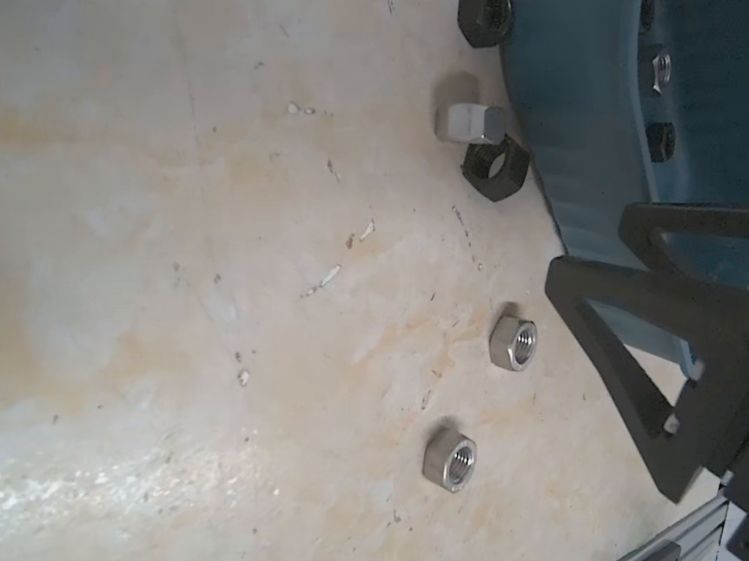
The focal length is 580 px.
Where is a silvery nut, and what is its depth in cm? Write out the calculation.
Location: (467, 121)
Edge pixels: (435, 123), (507, 123)
Apparent size = 507 - 435 = 72 px
Actual size ≈ 2.8 cm
Depth = focal length · actual size / apparent size = 580 · 2.8 / 72 = 22.6 cm
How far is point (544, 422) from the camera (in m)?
0.34
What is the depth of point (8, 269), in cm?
13.1
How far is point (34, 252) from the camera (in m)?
0.13
